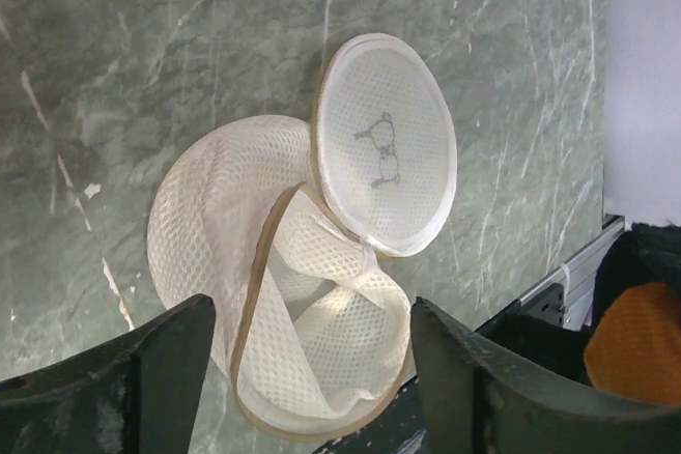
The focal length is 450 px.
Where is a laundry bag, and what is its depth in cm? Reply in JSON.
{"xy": [252, 246], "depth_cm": 18.7}
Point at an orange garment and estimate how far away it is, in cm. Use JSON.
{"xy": [646, 363], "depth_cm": 12.9}
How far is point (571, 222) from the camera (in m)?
0.567
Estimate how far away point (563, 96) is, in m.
0.499
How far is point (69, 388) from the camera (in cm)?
7.3
